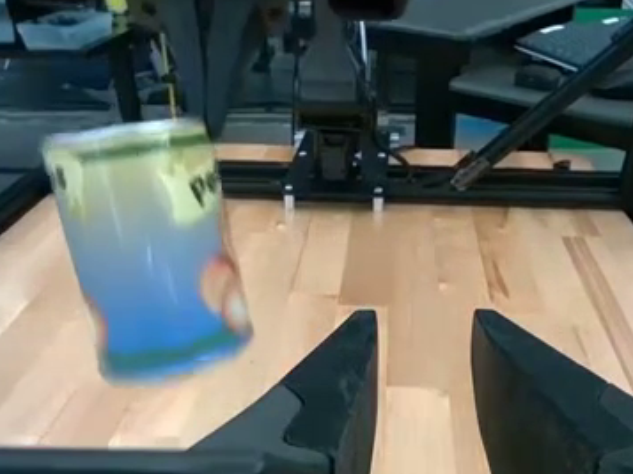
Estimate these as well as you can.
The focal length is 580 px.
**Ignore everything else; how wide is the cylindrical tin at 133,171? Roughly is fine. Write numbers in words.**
Six centimetres

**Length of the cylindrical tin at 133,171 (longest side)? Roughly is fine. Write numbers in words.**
Ten centimetres

